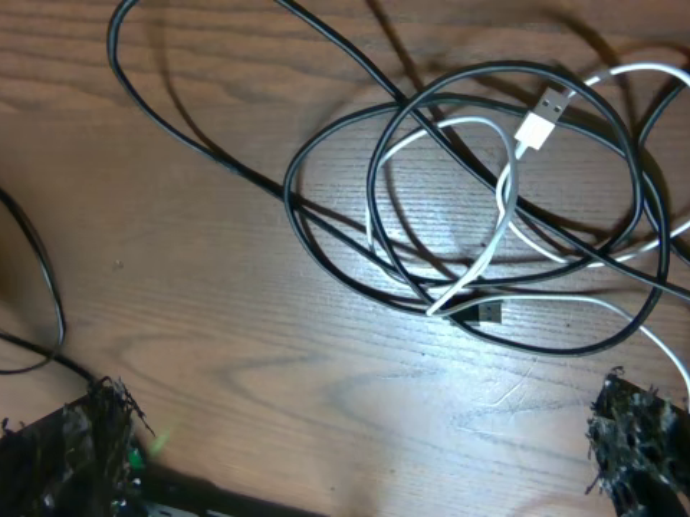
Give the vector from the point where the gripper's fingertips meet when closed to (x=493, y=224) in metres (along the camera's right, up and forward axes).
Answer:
(0.082, 0.053, 0.163)

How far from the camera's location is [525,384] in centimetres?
30.1

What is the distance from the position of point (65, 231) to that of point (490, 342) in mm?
335

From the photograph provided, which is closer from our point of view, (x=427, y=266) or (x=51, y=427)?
(x=51, y=427)

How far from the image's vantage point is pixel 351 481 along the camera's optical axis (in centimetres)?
40.9

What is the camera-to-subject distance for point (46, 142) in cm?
33.4

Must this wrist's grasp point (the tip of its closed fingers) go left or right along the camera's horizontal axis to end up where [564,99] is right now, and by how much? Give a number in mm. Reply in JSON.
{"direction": "right", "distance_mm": 100}

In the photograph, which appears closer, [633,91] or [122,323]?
[633,91]

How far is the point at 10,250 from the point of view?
0.409 metres

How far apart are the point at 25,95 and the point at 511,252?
337mm

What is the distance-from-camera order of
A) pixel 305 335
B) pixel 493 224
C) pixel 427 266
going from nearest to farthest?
pixel 493 224 < pixel 427 266 < pixel 305 335

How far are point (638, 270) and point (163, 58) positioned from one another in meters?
0.288

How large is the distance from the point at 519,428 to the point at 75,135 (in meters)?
0.368

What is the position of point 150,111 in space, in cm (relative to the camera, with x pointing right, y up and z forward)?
(-12.0, 9.1, 28.7)

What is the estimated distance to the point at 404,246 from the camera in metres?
0.282

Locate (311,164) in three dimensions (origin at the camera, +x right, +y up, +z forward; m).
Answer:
(-0.020, 0.056, 0.276)

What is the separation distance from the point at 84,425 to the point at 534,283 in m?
0.241

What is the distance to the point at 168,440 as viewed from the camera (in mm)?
474

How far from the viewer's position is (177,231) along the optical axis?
33.6 centimetres

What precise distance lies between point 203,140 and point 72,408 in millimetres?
236

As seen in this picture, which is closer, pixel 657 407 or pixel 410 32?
pixel 657 407

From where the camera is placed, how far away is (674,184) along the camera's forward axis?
220 mm

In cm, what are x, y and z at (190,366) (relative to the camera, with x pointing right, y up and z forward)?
(-13.4, -9.4, 40.6)

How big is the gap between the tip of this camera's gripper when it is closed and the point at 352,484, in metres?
0.356

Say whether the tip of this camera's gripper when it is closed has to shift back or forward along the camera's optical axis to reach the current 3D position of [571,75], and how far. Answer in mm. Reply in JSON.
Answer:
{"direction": "forward", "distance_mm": 117}

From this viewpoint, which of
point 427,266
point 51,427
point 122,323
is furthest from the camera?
point 122,323

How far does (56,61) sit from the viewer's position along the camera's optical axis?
0.298 metres
